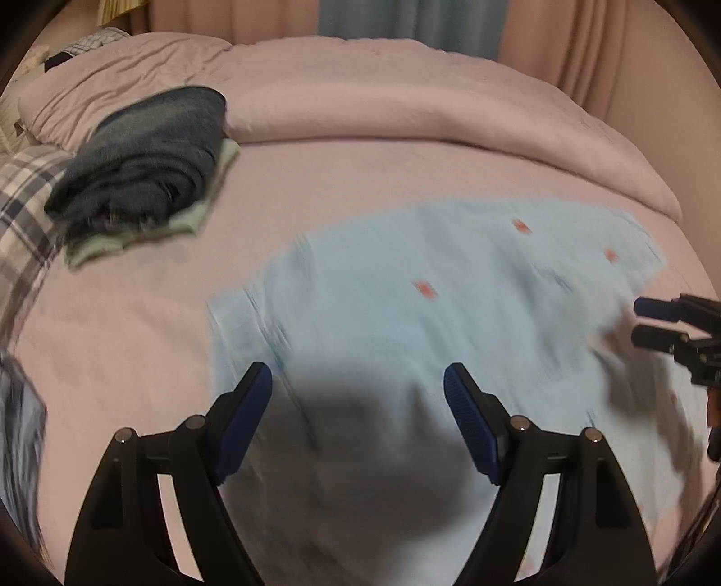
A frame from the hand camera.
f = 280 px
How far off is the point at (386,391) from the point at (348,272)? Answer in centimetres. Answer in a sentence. The estimated distance from the point at (386,391) to the point at (348,272) is 9.4 cm.
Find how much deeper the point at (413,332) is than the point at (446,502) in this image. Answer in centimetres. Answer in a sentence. Along the depth axis, the point at (413,332) lies beyond the point at (446,502) by 6.5 cm.
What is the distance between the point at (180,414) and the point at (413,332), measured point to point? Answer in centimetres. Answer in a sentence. The real-world distance between the point at (180,414) and the point at (413,332) is approximately 16.4 cm.
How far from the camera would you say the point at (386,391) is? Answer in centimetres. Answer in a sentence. The depth of the point at (386,391) is 15.4 cm.
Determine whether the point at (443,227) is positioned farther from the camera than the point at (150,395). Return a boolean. True
